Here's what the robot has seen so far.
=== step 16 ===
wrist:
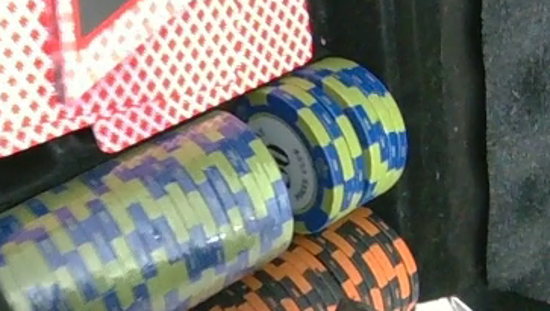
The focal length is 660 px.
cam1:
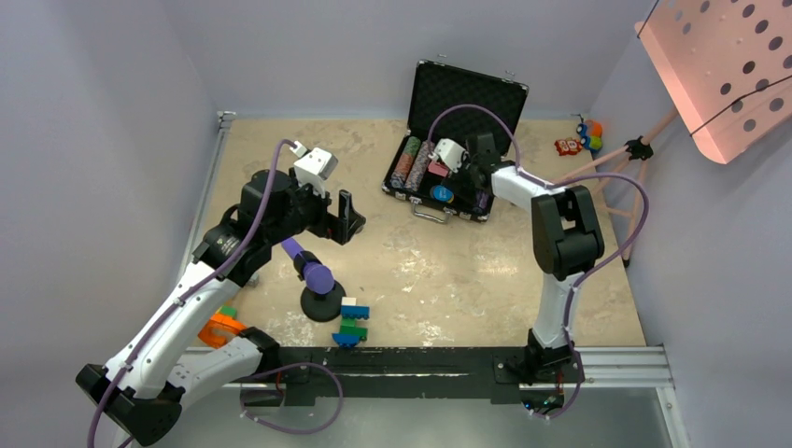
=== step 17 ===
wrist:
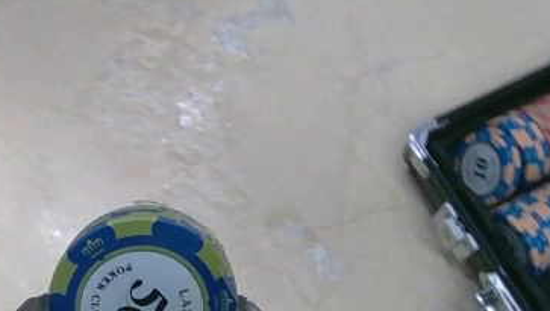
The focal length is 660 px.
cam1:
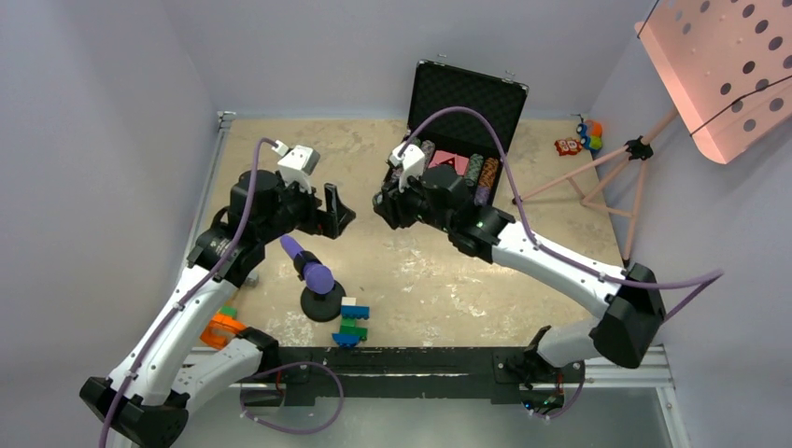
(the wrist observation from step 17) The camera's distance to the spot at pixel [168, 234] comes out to five inches.
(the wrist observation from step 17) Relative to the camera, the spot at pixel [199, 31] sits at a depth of eighteen inches.
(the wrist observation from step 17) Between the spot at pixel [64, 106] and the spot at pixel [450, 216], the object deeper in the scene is the spot at pixel [64, 106].
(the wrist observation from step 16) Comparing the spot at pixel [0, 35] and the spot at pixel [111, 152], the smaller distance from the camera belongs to the spot at pixel [0, 35].
